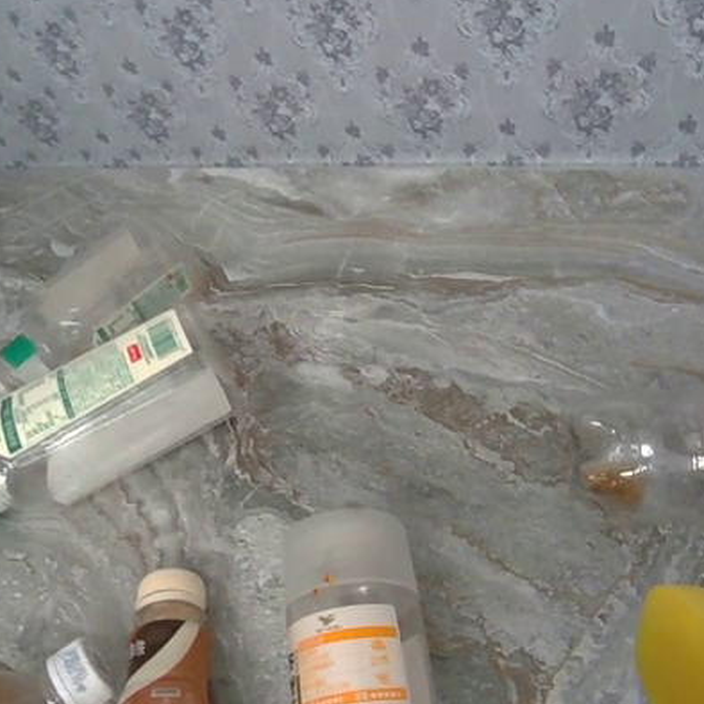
Suppose the image is rotated 180 degrees. Which of the green-and-white-labelled bottle located at (81, 401) or the brown bottle located at (170, 703) would end up nearer the top edge?

the brown bottle

Between the claim that the orange-and-white-labelled bottle located at (356, 665) is further left than the brown bottle located at (170, 703) and the claim that the brown bottle located at (170, 703) is further left than the orange-and-white-labelled bottle located at (356, 665), which is correct, the first claim or the second claim?

the second claim

If the green-and-white-labelled bottle located at (81, 401) is to end up where the orange-and-white-labelled bottle located at (356, 665) is now, must it go right or left in the camera view?

right

If this image is rotated 90 degrees clockwise, would the green-and-white-labelled bottle located at (81, 401) end up below or above the gripper?

above

When adding a border on one side to centre the brown bottle located at (170, 703), which side is left without a border, right or left?

right

